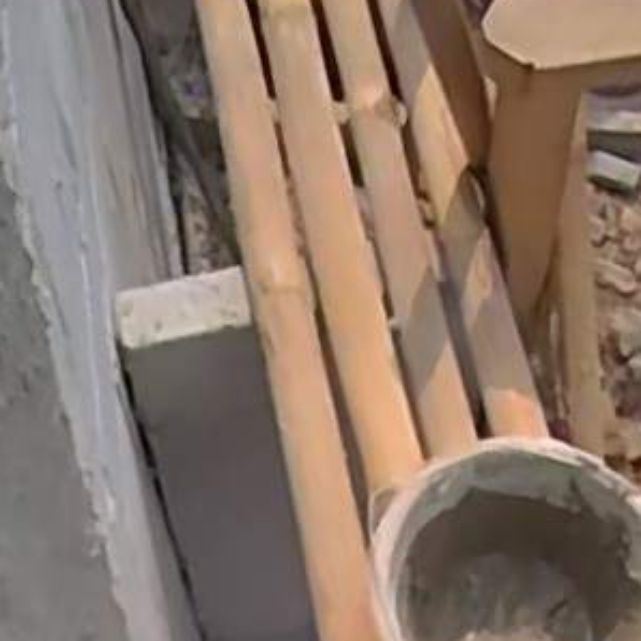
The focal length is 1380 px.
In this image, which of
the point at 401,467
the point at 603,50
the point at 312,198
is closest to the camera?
the point at 603,50

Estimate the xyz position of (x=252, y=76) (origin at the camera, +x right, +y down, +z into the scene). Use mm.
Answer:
(-82, -296, 1678)

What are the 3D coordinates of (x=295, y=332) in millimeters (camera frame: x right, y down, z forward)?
(-26, 12, 1471)

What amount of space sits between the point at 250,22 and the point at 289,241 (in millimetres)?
332

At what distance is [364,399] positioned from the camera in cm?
147.1

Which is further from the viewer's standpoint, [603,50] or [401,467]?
[401,467]

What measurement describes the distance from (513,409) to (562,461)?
0.267m

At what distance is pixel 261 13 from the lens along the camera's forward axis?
1714 millimetres

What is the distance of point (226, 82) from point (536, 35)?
1.827ft

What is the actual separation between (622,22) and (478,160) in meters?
0.294

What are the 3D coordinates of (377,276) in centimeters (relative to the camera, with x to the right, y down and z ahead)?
(6.2, -4.8, 150.9)

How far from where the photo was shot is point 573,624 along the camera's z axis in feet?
4.127

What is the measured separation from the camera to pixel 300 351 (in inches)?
57.78

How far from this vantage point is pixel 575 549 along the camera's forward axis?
1.243m

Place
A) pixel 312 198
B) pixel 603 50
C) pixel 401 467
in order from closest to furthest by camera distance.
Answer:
pixel 603 50, pixel 401 467, pixel 312 198

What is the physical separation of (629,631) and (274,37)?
842mm

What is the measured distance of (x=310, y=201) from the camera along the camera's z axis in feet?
5.172

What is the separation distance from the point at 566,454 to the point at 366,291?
394 millimetres

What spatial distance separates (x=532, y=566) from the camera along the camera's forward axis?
1.270 m

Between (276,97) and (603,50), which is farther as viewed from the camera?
(276,97)

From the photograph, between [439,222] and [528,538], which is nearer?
[528,538]

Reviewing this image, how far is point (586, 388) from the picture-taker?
1.724 metres

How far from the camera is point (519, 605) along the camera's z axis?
4.210 ft
